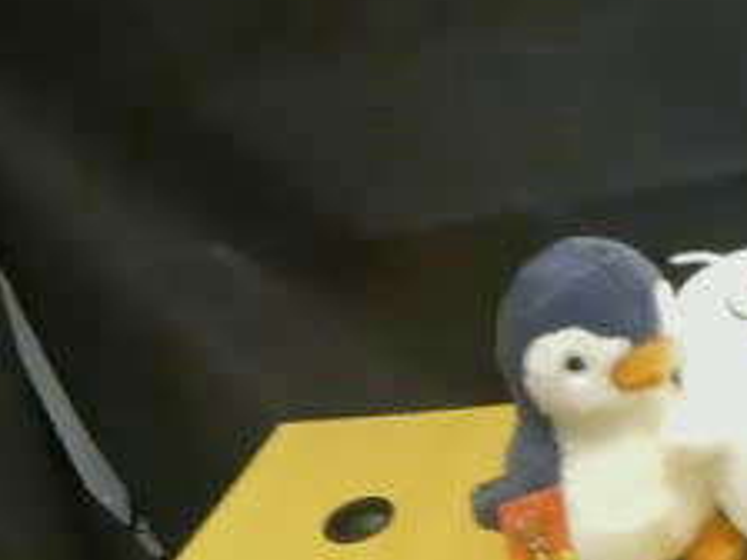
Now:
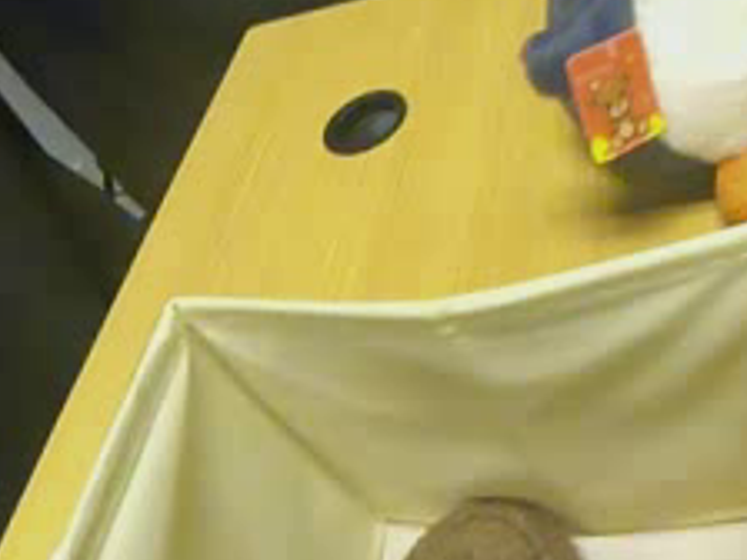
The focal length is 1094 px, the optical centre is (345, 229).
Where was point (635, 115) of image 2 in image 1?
[550, 548]
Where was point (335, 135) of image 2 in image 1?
[332, 526]
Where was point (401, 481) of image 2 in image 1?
out of view
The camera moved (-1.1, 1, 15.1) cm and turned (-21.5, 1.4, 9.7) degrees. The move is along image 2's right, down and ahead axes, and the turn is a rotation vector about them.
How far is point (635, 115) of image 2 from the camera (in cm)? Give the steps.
Same point in image 1: (550, 548)
Lens distortion: too large to triangulate
Depth by eye ≈ 43.1 cm
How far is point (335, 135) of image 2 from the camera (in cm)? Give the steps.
Same point in image 1: (332, 526)
Lens distortion: too large to triangulate
Depth by eye ≈ 66.1 cm
